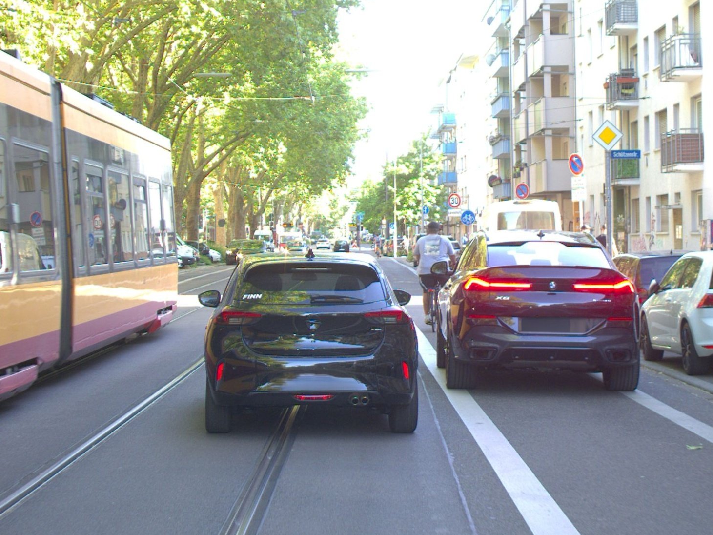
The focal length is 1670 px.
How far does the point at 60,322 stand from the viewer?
1650 centimetres

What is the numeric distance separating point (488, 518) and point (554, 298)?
24.3 ft

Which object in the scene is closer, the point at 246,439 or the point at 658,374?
the point at 246,439

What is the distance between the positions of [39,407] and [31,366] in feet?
1.90

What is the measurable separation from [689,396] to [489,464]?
6.21 metres

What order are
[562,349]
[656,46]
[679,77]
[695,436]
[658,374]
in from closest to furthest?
[695,436] → [562,349] → [658,374] → [679,77] → [656,46]

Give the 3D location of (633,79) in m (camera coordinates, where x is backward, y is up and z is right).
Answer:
(-58.35, 6.52, 9.68)

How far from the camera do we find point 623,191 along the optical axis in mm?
64801

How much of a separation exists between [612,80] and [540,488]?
57919 millimetres

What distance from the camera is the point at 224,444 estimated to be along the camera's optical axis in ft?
42.6

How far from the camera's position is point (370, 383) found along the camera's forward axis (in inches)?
502

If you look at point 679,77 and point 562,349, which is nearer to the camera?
point 562,349

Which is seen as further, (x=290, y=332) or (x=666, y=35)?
(x=666, y=35)

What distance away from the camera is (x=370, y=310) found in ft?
41.8

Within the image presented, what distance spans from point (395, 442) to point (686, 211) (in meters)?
41.2

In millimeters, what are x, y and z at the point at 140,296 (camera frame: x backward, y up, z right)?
(-21804, -379, -2822)

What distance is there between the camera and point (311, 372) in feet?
41.2

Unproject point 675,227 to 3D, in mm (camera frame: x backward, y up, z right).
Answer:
(-55540, 1306, 10594)

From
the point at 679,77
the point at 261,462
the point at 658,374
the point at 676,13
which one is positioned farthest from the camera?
the point at 676,13

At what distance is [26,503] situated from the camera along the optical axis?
33.6ft

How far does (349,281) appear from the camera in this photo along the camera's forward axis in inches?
514

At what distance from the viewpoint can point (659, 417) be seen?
1520 centimetres

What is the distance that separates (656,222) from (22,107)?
149 ft
